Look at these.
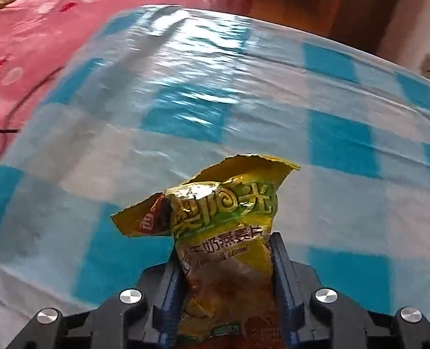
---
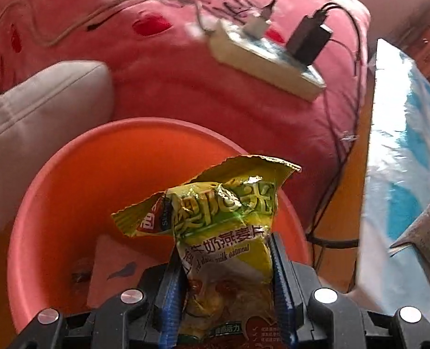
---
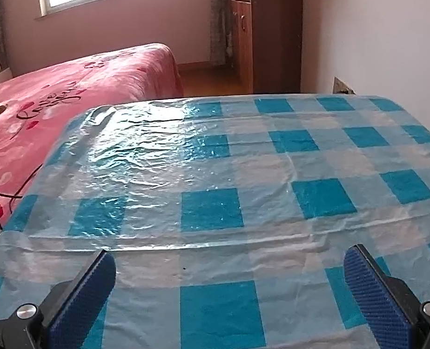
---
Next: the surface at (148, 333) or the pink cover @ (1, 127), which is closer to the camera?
the surface at (148, 333)
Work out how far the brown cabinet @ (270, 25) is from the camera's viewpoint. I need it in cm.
approximately 144.7 centimetres
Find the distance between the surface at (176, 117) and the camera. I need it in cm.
approximately 43.4 centimetres
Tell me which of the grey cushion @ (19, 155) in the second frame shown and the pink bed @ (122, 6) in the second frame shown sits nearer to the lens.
the grey cushion
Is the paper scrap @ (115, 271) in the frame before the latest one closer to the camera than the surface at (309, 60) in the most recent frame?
yes
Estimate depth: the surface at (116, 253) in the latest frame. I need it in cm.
approximately 23.2 centimetres
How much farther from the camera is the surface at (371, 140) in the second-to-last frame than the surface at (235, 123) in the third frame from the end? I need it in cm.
3.1 centimetres
